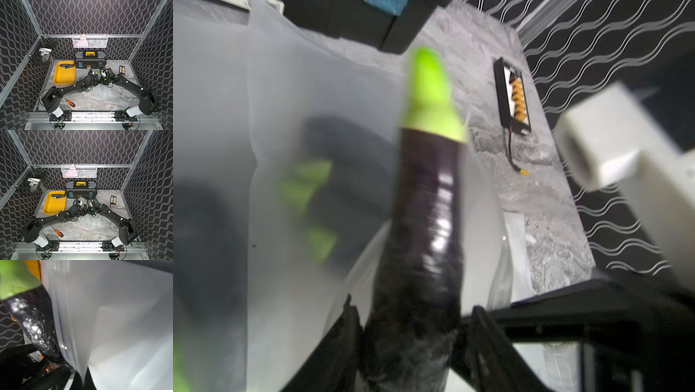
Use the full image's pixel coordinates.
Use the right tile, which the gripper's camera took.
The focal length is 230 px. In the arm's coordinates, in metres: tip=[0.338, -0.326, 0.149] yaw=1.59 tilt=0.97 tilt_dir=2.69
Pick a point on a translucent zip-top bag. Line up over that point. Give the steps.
Translucent zip-top bag: at (202, 105)
Where the gripper would land: (334, 301)
Offset right in the image ~ -0.119 m
Offset up in the image ~ 0.136 m
Image right, in the arm's axes = (cos(yaw), sin(yaw)) = (cos(1.59), sin(1.59)) = (-0.019, 1.000)
Image up, in the arm's axes = (-sin(yaw), cos(yaw)) = (-1.000, -0.019)
Move = offset right * image right + offset up * image up = -0.119 * (-0.019, 1.000) + 0.136 * (-1.000, -0.019) = (-0.134, -0.122) m
Goal = tip + move = (0.338, -0.326) + (-0.134, -0.122) = (0.204, -0.448) m
Distance to move = sqrt((-0.134)**2 + (-0.122)**2) = 0.181 m
Lined up before the move (within 0.02 m)? 0.181 >= 0.02, so no
